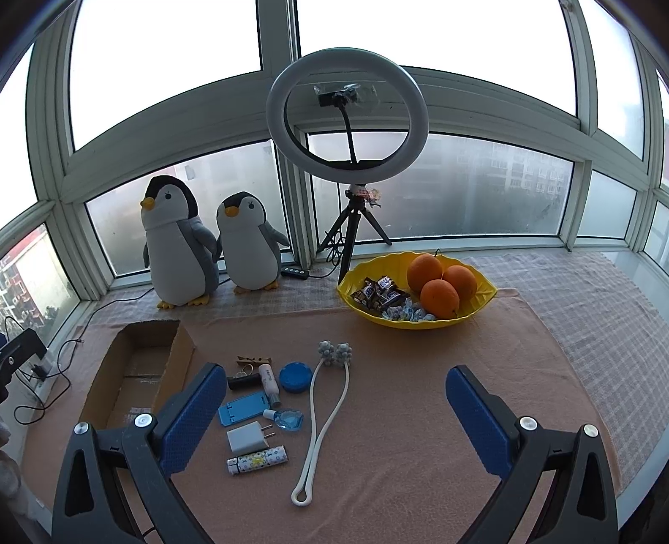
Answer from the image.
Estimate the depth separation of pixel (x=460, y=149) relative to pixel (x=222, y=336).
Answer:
approx. 91 millimetres
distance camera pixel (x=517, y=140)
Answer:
approx. 482 millimetres
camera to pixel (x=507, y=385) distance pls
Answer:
approx. 312 millimetres
